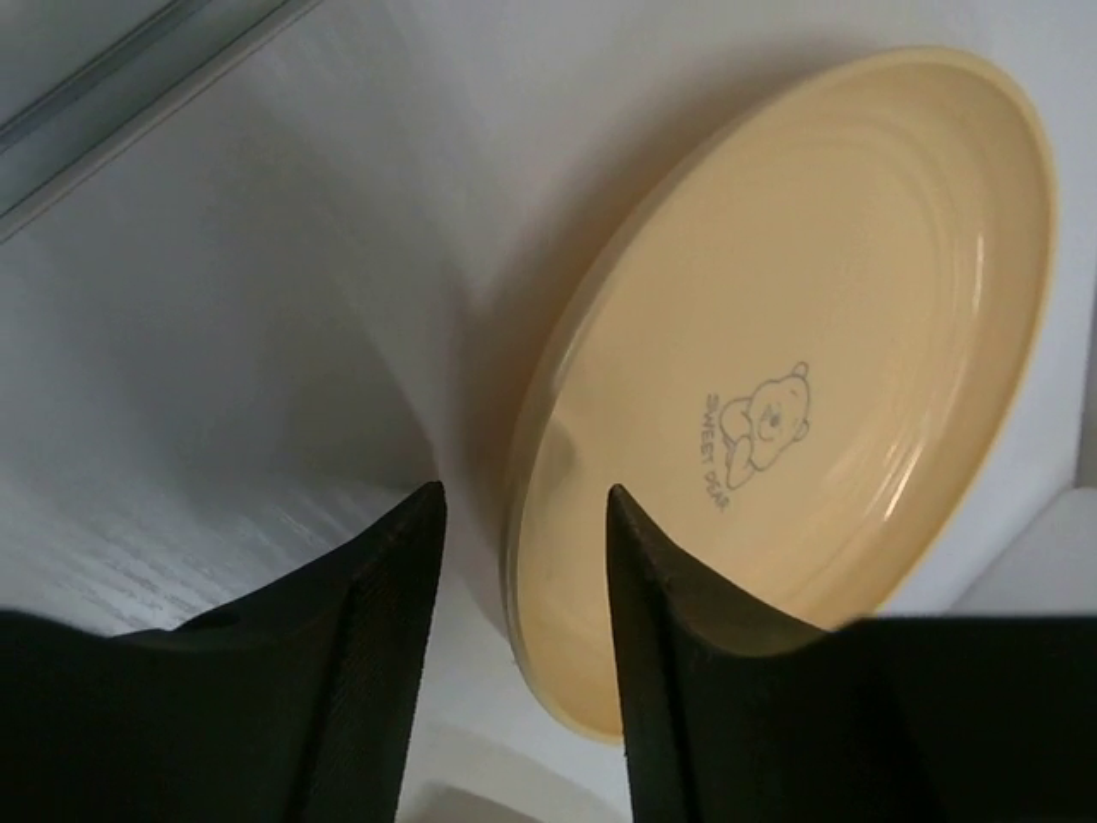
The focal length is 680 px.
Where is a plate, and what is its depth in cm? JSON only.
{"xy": [806, 378], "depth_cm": 20.4}
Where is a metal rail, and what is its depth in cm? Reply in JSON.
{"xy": [120, 86], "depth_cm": 9.7}
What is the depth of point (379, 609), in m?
0.090
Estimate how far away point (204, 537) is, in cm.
13.0
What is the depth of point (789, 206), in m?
0.169
